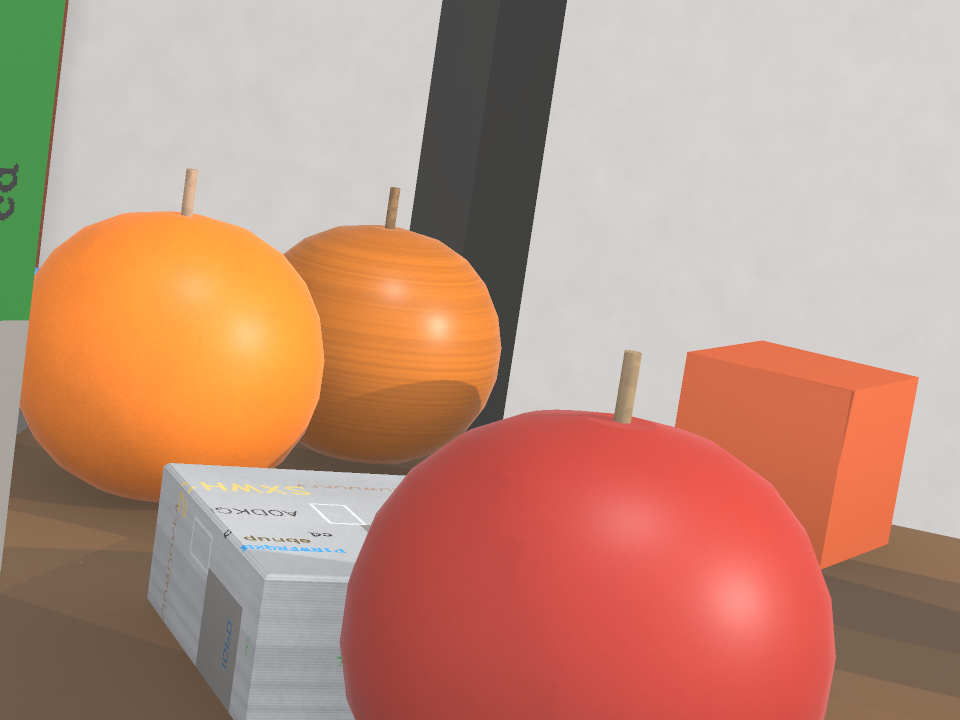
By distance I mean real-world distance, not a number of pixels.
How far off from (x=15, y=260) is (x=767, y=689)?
116 mm

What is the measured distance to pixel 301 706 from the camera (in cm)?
35.7

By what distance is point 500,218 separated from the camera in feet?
5.018

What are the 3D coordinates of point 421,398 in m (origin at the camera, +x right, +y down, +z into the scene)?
(-0.014, 0.009, 0.530)

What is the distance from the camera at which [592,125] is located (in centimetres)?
326.3

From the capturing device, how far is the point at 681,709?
11.37 inches

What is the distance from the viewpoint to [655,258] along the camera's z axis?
3.284m

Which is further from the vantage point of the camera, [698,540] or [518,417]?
[518,417]

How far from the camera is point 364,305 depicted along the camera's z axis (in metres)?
0.526

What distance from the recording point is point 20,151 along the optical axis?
9.61 inches

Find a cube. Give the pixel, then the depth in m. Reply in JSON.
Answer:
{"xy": [808, 434], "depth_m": 0.516}

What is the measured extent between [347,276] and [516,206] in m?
1.038

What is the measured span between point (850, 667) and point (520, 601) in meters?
0.171

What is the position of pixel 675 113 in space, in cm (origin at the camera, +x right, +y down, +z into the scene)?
(28.6, -36.0, 324.7)

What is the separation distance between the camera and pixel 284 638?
35.3 centimetres

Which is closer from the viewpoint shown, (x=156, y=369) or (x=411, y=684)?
(x=411, y=684)

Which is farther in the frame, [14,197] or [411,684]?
[411,684]

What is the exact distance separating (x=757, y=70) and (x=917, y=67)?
22.9cm
